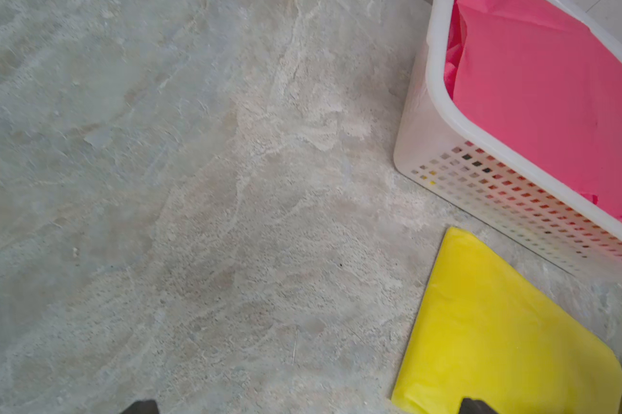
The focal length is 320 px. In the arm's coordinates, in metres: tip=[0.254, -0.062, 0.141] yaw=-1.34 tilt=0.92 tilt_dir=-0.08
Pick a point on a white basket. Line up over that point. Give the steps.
White basket: at (449, 156)
Spot straight below the gripper: (237, 383)
Offset right in the image ≈ 0.145 m
Offset up in the image ≈ 0.157 m
Image right, in the arm's axes = (cos(yaw), sin(yaw)) = (cos(-1.34), sin(-1.34)) = (0.229, -0.973)
Image up, in the arm's axes = (-sin(yaw), cos(yaw)) = (0.973, 0.229)
Move = offset right × image right + offset up × image up = 0.145 × (0.229, -0.973) + 0.157 × (0.973, 0.229) = (0.186, -0.105) m
Target = tip + move = (0.254, -0.062) + (0.186, -0.105) = (0.440, -0.167) m
Distance to move = √(0.186² + (-0.105)²) = 0.214 m
Lined up already (within 0.02 m)? 0.214 ≥ 0.02, so no
